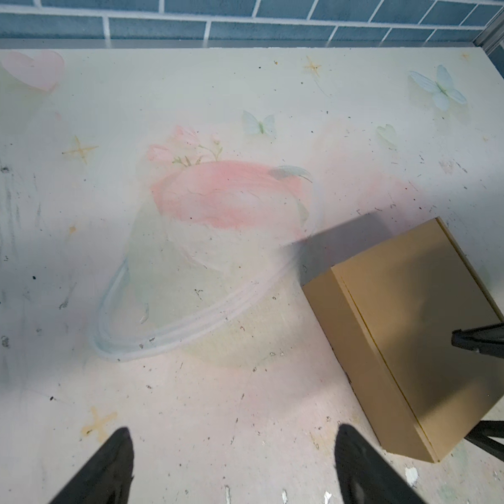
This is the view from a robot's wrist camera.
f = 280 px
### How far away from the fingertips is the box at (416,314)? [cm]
20.4

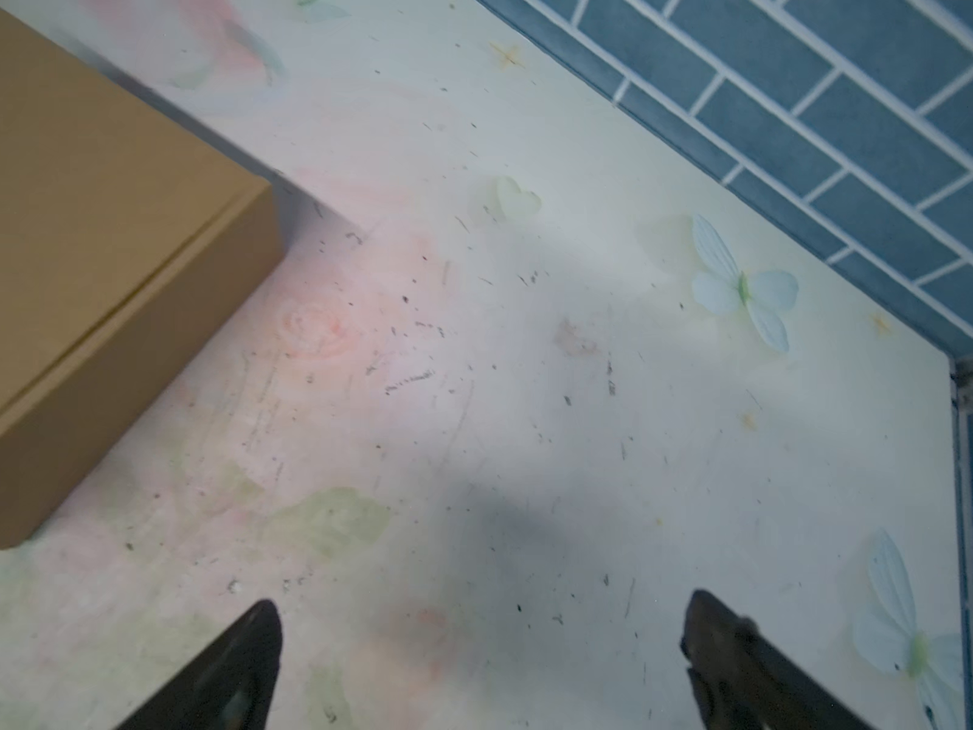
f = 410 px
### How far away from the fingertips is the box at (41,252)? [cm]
18.2

